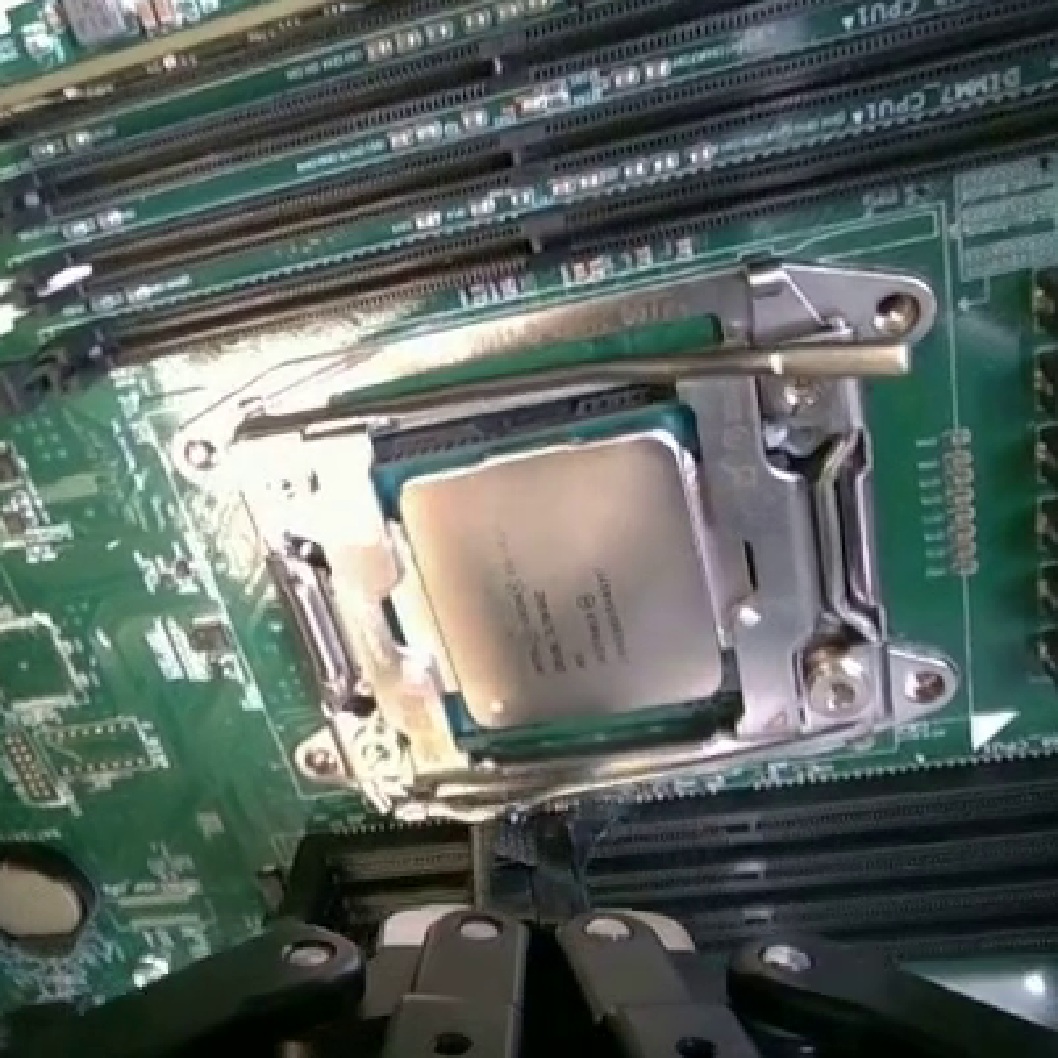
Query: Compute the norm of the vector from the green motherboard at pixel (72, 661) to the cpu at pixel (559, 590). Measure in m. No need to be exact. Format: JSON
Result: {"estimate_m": 0.08}
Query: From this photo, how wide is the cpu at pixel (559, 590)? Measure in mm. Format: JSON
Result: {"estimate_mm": 38}
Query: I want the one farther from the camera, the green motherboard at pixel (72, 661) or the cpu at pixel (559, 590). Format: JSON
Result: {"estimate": "green motherboard"}
